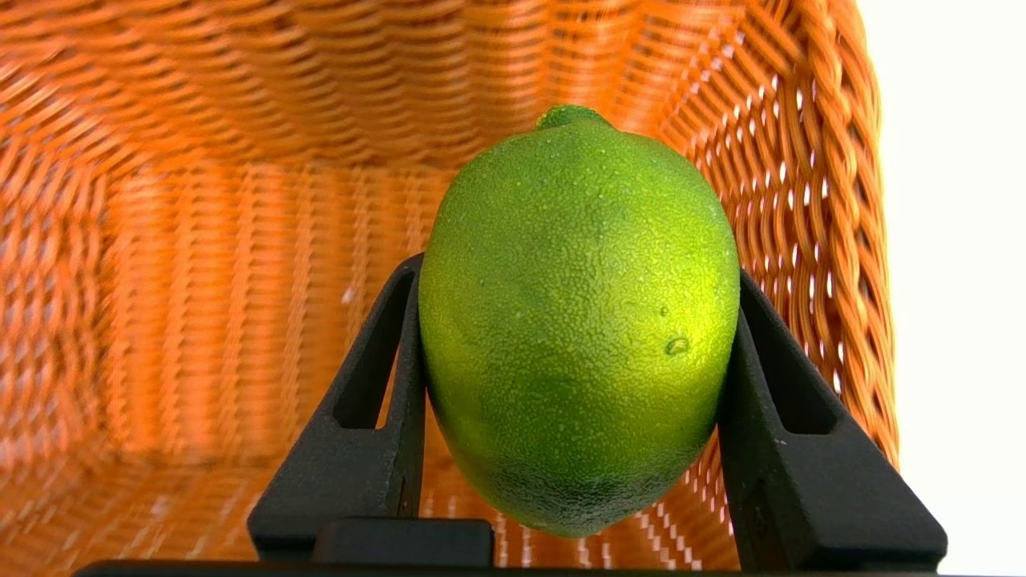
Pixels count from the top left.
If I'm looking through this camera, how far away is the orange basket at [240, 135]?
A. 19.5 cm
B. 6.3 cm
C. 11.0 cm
A.
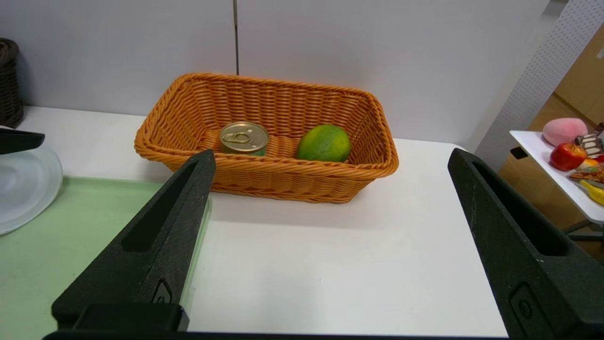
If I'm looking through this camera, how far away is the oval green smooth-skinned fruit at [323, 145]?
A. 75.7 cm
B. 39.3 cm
B.
